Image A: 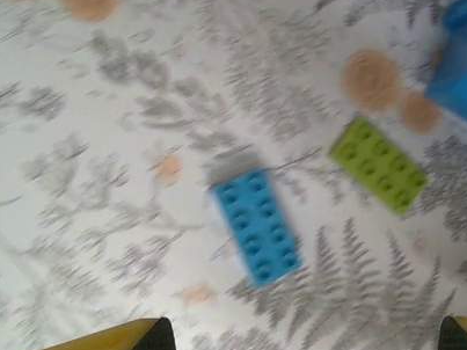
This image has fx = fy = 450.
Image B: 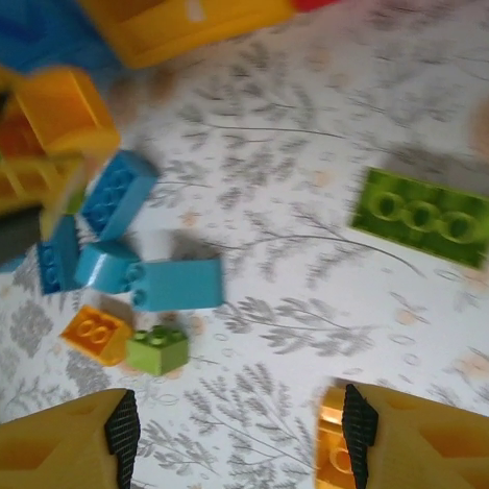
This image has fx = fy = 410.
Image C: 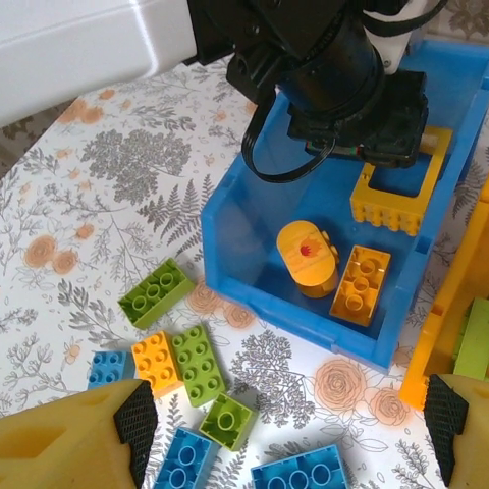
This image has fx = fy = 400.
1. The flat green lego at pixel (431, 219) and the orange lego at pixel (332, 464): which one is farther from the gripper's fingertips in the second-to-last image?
the orange lego
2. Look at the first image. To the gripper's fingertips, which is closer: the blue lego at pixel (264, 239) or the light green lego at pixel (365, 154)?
the blue lego
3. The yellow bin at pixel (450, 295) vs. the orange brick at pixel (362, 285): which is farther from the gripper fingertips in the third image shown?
the orange brick
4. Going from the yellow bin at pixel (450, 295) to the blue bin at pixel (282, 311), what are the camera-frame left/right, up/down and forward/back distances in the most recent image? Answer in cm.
left by 11 cm / down by 2 cm / forward by 4 cm
